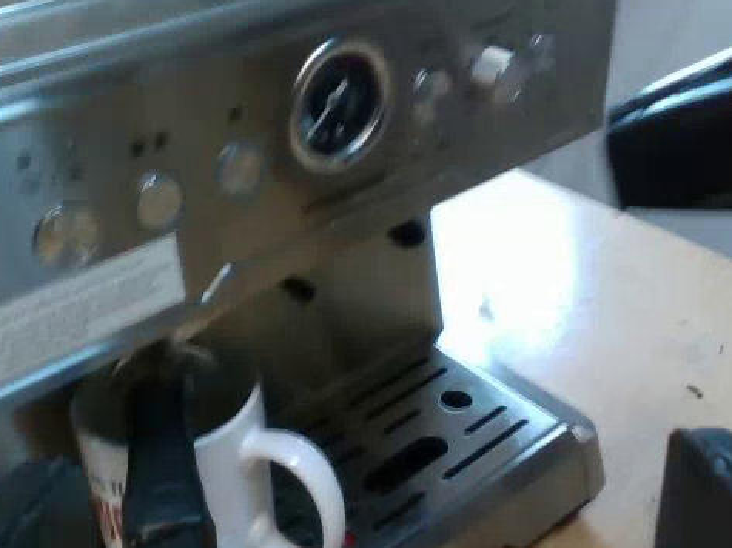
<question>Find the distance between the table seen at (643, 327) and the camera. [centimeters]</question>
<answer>68.4 cm</answer>
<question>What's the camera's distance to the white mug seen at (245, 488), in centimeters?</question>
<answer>40.0 cm</answer>
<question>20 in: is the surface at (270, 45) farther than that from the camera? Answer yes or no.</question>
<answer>no</answer>
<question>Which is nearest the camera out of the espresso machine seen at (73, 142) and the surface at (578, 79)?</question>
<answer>the espresso machine seen at (73, 142)</answer>
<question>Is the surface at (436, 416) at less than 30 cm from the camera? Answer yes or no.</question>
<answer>no</answer>
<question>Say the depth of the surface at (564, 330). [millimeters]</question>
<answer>684 mm</answer>
